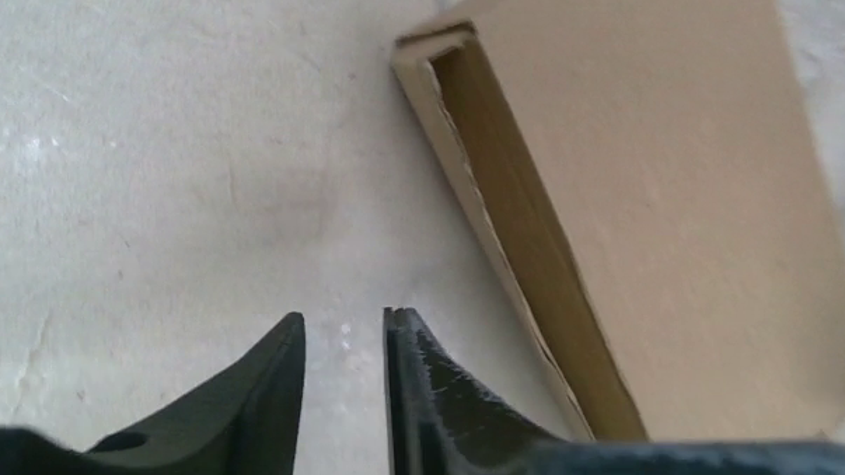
Operator: Is the box located at x=600, y=86 sitting left or right of the fingertips?
Robot: right
